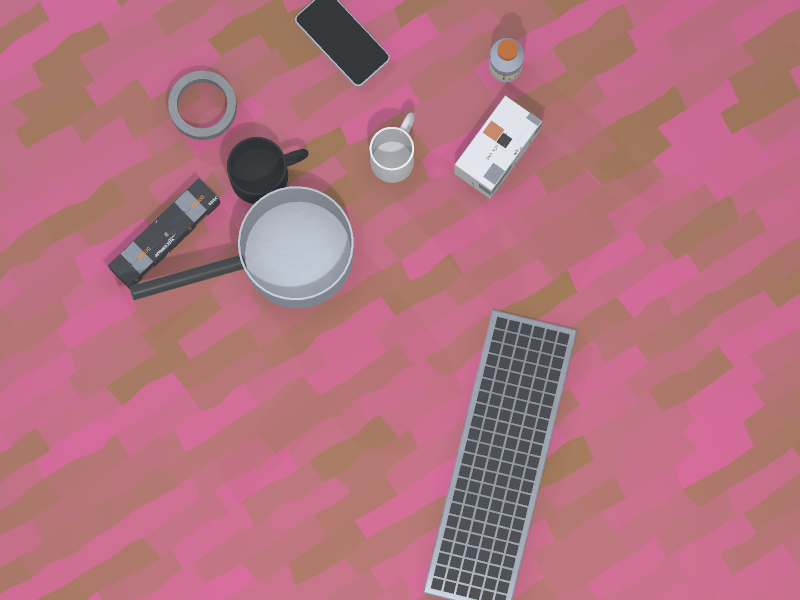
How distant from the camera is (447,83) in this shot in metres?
4.678

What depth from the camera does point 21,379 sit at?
15.126 feet

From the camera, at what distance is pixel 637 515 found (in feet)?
15.007

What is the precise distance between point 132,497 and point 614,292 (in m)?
0.780

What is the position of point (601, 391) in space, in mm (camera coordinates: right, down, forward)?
(300, 136, 4603)

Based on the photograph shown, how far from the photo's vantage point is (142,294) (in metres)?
4.508

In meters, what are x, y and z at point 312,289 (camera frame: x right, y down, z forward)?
(-0.131, -0.016, 4.626)

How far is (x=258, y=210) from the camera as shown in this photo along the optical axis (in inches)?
180.91

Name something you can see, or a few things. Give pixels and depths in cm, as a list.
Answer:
- mug [393, 152]: 465.8 cm

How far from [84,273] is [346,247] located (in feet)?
1.294

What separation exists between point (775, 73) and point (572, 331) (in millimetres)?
504

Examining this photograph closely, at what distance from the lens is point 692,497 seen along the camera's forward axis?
4578 mm

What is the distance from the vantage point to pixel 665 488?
15.027 feet

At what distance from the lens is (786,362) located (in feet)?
15.122

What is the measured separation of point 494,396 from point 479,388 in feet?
0.084
